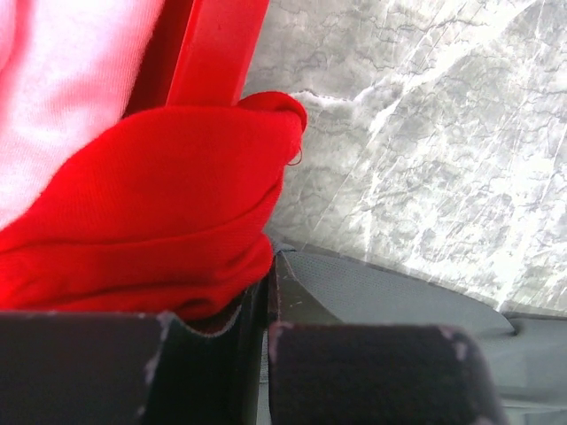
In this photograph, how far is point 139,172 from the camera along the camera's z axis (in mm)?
94

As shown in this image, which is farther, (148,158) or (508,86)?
(508,86)

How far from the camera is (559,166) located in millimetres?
221

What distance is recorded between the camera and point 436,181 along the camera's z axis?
0.19 meters

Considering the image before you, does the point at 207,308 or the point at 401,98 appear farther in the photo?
the point at 401,98

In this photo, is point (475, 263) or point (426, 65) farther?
point (475, 263)

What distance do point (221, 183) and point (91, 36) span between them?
0.212 ft

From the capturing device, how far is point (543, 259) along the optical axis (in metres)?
0.24

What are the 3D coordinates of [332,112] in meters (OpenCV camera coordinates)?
(0.024, -0.048, 0.162)

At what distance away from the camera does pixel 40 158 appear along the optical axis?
0.367ft

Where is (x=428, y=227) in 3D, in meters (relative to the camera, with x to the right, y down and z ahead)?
(0.085, 0.008, 0.201)

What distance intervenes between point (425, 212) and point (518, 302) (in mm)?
122

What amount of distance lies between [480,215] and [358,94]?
114 millimetres

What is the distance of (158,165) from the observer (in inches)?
3.73

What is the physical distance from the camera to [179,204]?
3.79 inches

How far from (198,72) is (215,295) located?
0.229 feet

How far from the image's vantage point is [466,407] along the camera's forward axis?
29 mm

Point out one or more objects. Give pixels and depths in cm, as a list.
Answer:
- red t-shirt [159, 195]: 9.5 cm
- grey cloth [398, 292]: 20.2 cm
